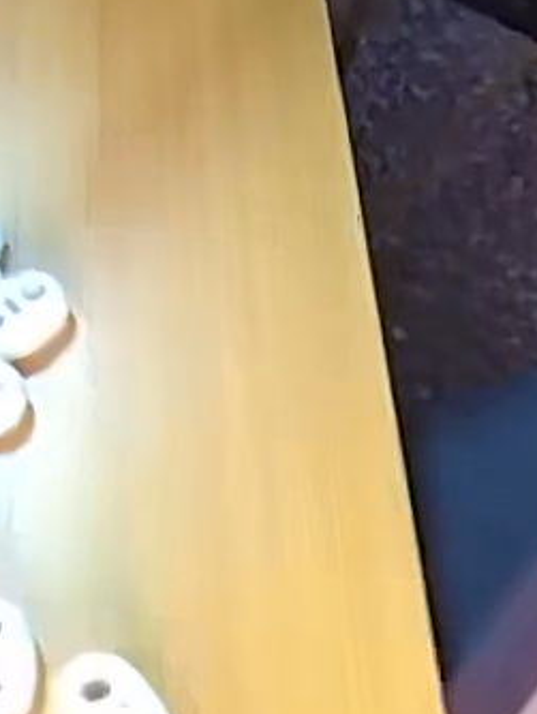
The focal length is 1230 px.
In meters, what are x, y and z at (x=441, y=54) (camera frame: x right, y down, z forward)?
(0.145, -0.255, 1.084)

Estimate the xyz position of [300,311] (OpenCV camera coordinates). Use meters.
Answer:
(0.006, -0.009, 0.250)

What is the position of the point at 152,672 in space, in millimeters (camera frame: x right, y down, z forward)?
(-19, 52, 199)

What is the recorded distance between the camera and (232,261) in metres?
0.253

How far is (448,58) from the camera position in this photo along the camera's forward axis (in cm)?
108.3

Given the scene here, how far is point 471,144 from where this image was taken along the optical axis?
3.552 ft

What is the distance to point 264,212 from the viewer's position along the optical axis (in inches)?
10.38

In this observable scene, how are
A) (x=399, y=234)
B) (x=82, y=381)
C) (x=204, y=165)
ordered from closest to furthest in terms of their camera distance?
1. (x=82, y=381)
2. (x=204, y=165)
3. (x=399, y=234)

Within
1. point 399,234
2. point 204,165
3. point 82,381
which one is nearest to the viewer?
point 82,381

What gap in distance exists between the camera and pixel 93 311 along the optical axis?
244 mm

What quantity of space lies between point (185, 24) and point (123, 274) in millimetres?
79

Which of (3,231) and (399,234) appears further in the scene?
(399,234)

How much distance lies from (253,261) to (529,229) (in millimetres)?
779

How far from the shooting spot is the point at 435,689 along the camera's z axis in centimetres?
20.0

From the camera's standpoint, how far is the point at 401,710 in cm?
19.7

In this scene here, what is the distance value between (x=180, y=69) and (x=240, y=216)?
0.046 meters

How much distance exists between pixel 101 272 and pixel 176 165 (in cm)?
3.2

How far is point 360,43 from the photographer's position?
1118mm

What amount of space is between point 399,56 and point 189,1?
2.700ft

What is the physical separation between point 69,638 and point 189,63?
0.144 meters

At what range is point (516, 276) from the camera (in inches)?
38.14

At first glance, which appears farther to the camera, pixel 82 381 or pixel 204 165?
pixel 204 165
